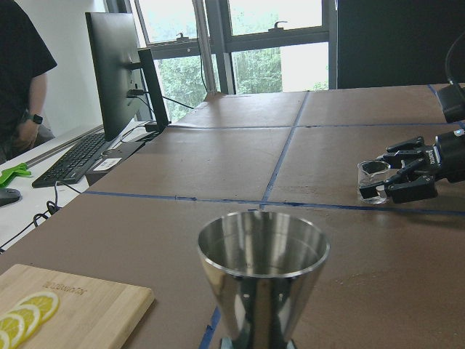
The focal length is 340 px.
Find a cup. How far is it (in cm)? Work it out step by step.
Location: (373, 171)
Edges: (373, 160), (373, 203)
Size in pixels = 203 - 160 = 43 px
True size ≈ 7.2 cm
Depth = focal length · true size / size in pixels = 340 · 7.2 / 43 = 56.9 cm
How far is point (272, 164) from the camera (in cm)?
74.0
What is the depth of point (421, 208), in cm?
52.6
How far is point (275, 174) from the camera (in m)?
0.69
